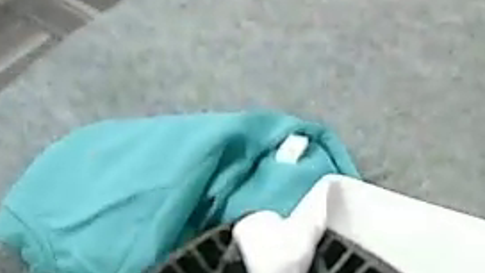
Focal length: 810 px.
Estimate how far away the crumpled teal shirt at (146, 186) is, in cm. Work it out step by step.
Physical size ≈ 17.8 cm
Edges: (13, 248), (296, 118)
Size in the image = √((296 - 13)² + (248 - 118)²) = 311 px
Depth = focal length · physical size / size in the image = 810 · 17.8 / 311 = 46.4 cm
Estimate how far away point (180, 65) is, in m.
0.58
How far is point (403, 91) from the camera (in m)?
0.54
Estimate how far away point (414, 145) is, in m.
0.51
